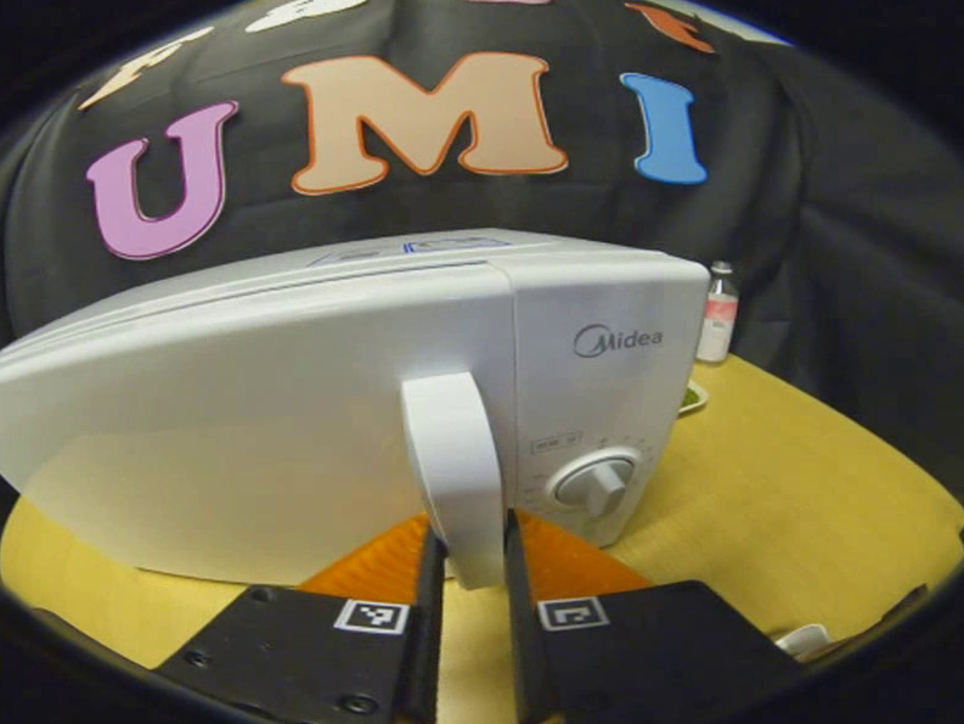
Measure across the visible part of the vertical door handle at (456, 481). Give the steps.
Real size ≈ 2.1 cm
Edge pixels: (422, 490), (500, 470)
Size in the image = √((500 - 422)² + (490 - 470)²) = 81 px
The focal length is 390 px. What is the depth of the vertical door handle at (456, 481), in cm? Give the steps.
Distance from the camera = focal length × real size / size in the image = 390 × 2.1 / 81 = 10.1 cm
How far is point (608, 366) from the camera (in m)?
0.124
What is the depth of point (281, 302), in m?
0.097
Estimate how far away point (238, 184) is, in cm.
36.8
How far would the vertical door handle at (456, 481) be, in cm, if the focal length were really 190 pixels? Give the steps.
Distance from the camera = focal length × real size / size in the image = 190 × 2.1 / 81 = 4.9 cm
